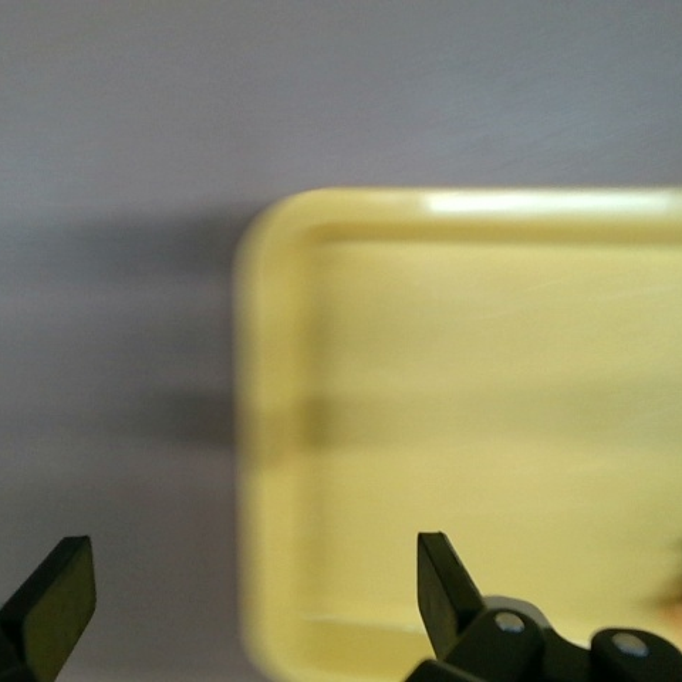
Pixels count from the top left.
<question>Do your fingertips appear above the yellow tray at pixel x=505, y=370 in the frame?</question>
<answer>No</answer>
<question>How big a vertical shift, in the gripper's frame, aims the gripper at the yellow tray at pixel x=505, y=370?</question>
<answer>Up: 3.5 centimetres</answer>
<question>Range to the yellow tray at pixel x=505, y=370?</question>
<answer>26.2 centimetres</answer>
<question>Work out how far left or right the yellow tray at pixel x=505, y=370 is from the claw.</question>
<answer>Right: 11.4 centimetres</answer>
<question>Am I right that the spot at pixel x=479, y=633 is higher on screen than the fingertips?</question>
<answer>No</answer>
